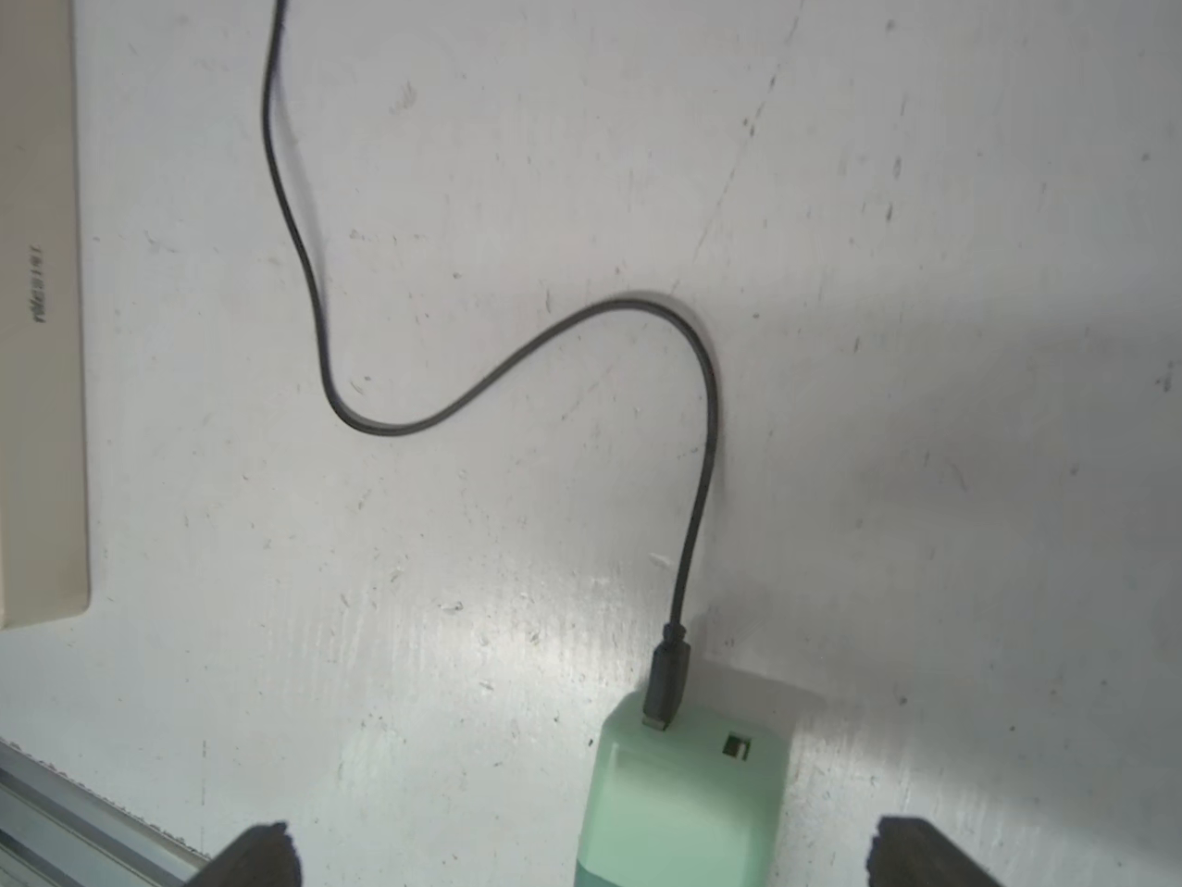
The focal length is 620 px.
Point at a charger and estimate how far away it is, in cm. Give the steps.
Location: (674, 841)
Endpoints: (584, 817), (774, 856)
Size in the image = √((774 - 584)² + (856 - 817)²) = 194 px
Actual size ≈ 3.8 cm
Distance = focal length · actual size / size in the image = 620 · 3.8 / 194 = 12.1 cm
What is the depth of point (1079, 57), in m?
0.111
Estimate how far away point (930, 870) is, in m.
0.076
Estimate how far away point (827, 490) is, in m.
0.132
